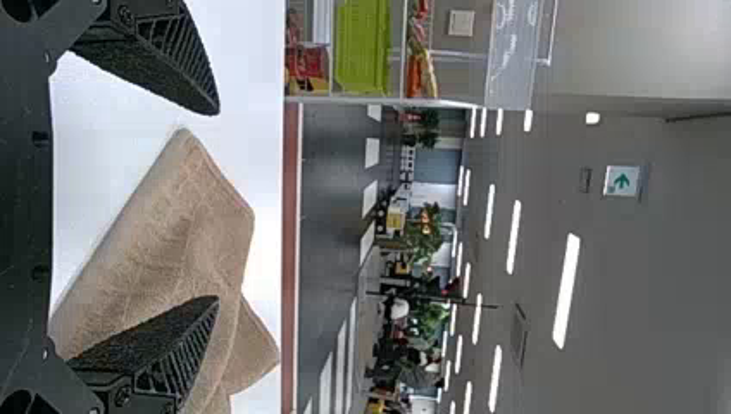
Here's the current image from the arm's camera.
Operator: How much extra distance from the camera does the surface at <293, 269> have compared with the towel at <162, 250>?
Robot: about 2.92m
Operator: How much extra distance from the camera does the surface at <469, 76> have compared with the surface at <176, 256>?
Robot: about 1.66m
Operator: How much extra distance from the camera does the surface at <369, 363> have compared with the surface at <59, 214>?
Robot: about 8.29m
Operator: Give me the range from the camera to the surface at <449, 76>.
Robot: about 2.01m
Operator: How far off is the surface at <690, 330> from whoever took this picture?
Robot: about 2.32m
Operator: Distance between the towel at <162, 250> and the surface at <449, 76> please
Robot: about 1.94m
